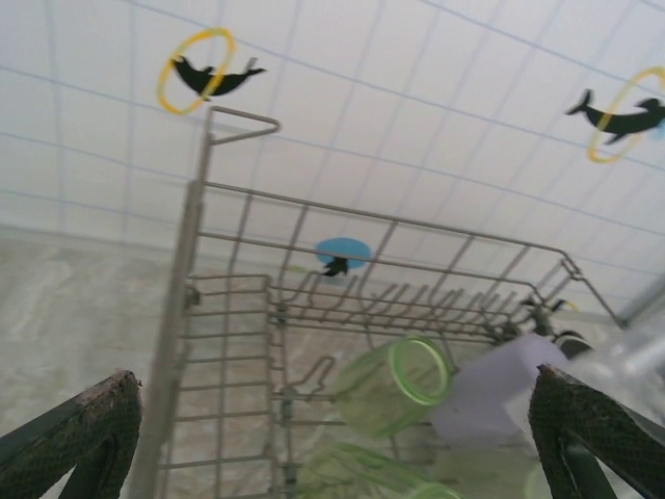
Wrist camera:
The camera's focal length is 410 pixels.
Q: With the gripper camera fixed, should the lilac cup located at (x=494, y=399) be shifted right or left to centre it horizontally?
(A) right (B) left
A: B
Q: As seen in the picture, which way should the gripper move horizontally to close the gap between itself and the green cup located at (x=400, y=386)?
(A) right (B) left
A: A
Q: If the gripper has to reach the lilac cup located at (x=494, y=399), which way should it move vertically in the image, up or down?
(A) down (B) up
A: A
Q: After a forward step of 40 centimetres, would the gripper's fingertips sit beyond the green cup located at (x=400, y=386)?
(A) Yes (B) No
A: A
